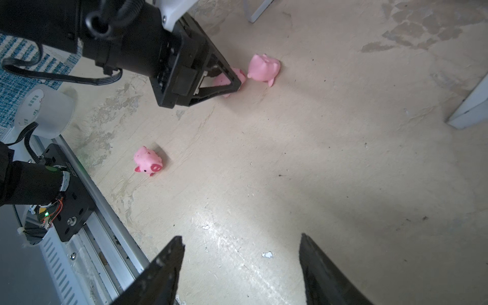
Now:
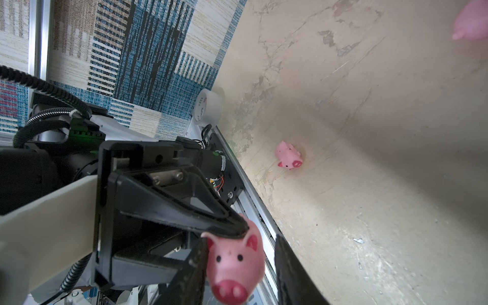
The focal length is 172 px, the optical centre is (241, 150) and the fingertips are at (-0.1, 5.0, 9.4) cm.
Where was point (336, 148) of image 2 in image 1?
[191, 151]
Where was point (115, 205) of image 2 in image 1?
out of view
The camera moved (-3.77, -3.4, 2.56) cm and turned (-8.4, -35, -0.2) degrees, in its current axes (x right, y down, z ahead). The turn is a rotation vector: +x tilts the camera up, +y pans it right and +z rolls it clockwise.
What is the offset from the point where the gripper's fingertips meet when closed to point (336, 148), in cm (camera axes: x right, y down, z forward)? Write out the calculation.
Match in image 1: (191, 151)
Lens distortion: small
Corrected for the turn = (191, 151) rotated by (8.4, 35, 0.2) degrees = (300, 125)
Parallax in x = 300 - 336 = -36 px
Pixels from centre = 300 - 241 = 59 px
Depth = (focal length * move right - pixels from centre * move ahead) / parallax = (172 * (-3.77) - 59 * 2.56) / (-36) = (-648.44 - 151.04) / (-36) = -799.48 / (-36) = 22.2 cm
Right of the camera = (x - centre x) * depth / focal length = (336 - 241) * 22.2 / 172 = 12.3 cm
Down from the camera = (y - centre y) * depth / focal length = (148 - 150) * 22.2 / 172 = -0.3 cm
From the fingertips = (right, down, depth) - fingertips = (12.3, -0.3, 22.2) - (-0.1, 5.0, 9.4) = (12.4, -5.3, 12.8) cm
If I closed now, would that point be between the fingertips? no
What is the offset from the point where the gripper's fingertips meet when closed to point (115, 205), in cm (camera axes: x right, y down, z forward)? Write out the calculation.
Match in image 1: out of view, so can't triangulate
Estimated depth: about 10.9 cm
Right of the camera: about -8.0 cm
Down from the camera: about 3.3 cm
From the fingertips = (right, down, depth) - fingertips = (-8.0, 3.3, 10.9) - (-0.1, 5.0, 9.4) = (-7.9, -1.7, 1.5) cm
If I closed now, would that point be between the fingertips? no
